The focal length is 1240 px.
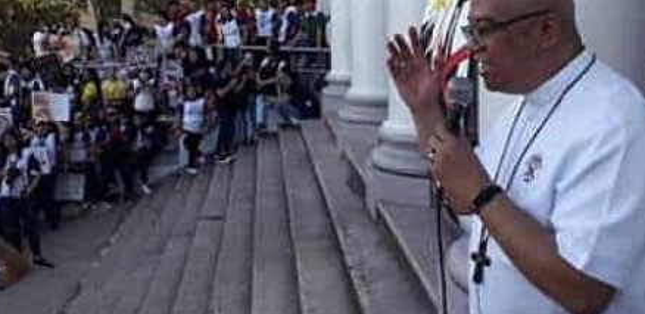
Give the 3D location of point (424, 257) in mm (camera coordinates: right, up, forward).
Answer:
(551, -539, 6696)

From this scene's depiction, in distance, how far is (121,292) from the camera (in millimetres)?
10326

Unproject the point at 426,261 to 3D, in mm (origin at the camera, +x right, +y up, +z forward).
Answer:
(549, -553, 6575)

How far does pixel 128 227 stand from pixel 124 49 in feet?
32.1

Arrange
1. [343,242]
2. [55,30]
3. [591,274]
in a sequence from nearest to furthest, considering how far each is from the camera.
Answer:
[591,274] < [343,242] < [55,30]

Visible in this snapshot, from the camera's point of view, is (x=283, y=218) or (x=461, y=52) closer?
(x=461, y=52)

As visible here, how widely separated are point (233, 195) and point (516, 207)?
453 inches

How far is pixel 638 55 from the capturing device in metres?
4.08

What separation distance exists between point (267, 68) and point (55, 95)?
133 inches

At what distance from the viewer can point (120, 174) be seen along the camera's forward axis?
18243mm

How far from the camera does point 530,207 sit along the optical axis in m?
2.24

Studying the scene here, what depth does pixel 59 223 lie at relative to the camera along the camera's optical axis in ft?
56.0

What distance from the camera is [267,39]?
21399 millimetres

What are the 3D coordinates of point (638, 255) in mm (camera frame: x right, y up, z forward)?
(550, -172, 2164)

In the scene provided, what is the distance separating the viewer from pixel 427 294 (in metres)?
6.20

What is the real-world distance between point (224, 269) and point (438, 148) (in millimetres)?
7522

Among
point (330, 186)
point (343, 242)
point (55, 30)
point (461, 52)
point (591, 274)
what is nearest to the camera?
point (591, 274)

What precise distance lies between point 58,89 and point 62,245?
26.2 ft

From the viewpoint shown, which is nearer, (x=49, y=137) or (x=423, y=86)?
(x=423, y=86)

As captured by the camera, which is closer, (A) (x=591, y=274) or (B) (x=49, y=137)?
(A) (x=591, y=274)

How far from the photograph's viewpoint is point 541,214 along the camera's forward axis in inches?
87.8

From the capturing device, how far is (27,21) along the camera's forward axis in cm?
3638

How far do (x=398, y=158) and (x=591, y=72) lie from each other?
6179 mm
